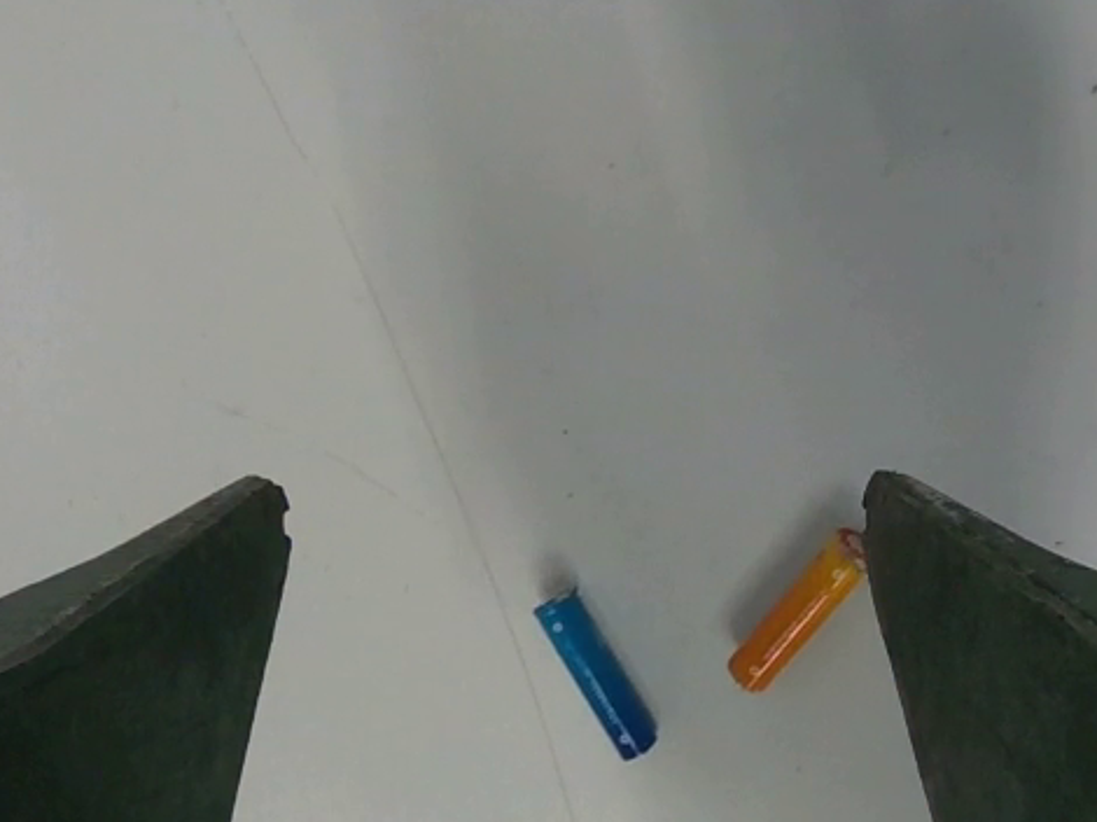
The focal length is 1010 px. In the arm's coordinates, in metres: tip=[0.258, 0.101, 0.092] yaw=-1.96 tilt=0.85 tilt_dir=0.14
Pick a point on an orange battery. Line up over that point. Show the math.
Orange battery: at (834, 570)
Going straight down, the gripper lands at: (758, 407)
Gap right in the image ≈ 0.020 m
Gap up in the image ≈ -0.032 m
Image right, in the arm's axes = (cos(yaw), sin(yaw)) = (cos(-1.96), sin(-1.96)) = (-0.379, -0.925)
Image up, in the arm's axes = (-sin(yaw), cos(yaw)) = (0.925, -0.379)
Move = gap right × image right + gap up × image up = 0.020 × (-0.379, -0.925) + (-0.032) × (0.925, -0.379) = (-0.037, -0.006) m
Target = tip + move = (0.258, 0.101) + (-0.037, -0.006) = (0.221, 0.095) m
Distance to move = √((-0.037)² + (-0.006)²) = 0.037 m
Lined up to begin with (within 0.02 m)? 0.037 ≥ 0.02, so no
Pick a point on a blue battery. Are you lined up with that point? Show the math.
Blue battery: at (566, 622)
Going straight down, the gripper lands at: (758, 407)
Gap right in the image ≈ -0.045 m
Gap up in the image ≈ -0.057 m
Image right, in the arm's axes = (cos(yaw), sin(yaw)) = (cos(-1.96), sin(-1.96)) = (-0.379, -0.925)
Image up, in the arm's axes = (-sin(yaw), cos(yaw)) = (0.925, -0.379)
Move = gap right × image right + gap up × image up = -0.045 × (-0.379, -0.925) + (-0.057) × (0.925, -0.379) = (-0.036, 0.063) m
Target = tip + move = (0.258, 0.101) + (-0.036, 0.063) = (0.222, 0.164) m
Distance to move = √((-0.036)² + 0.063²) = 0.073 m
Lined up (within 0.02 m)? 0.073 ≥ 0.02, so no
